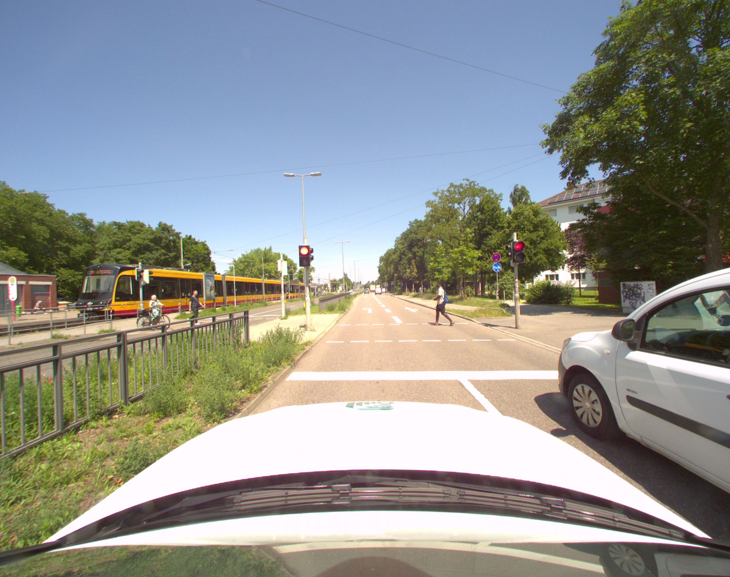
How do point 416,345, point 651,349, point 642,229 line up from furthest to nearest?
point 642,229 > point 416,345 > point 651,349

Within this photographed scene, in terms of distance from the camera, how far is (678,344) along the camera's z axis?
93.4 inches

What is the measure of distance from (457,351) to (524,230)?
1111 inches

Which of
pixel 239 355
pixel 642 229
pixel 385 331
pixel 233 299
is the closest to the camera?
pixel 239 355

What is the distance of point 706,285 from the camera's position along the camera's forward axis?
6.79 feet

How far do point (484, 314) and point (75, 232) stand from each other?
88.7m

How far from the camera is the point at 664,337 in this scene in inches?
95.4

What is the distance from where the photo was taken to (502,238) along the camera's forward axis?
35745 millimetres

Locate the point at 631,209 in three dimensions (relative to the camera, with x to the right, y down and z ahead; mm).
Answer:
(13084, -3817, 14459)

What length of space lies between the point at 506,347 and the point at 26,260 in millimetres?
69189

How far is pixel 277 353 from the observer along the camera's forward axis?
5532mm

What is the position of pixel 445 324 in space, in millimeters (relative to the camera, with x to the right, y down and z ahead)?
(3314, 1474, 12154)

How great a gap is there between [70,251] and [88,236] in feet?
21.1

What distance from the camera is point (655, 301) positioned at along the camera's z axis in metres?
2.77

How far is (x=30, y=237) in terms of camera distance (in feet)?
165

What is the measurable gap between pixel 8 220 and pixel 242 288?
4393cm

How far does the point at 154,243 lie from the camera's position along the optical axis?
56.1m

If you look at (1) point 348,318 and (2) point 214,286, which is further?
(2) point 214,286

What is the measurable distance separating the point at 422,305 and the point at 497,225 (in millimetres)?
20482

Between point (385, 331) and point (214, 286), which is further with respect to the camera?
point (214, 286)

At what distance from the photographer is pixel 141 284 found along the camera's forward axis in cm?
1526

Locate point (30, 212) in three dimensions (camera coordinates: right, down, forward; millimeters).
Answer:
(-53371, -11953, 47331)

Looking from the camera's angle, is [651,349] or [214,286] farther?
[214,286]
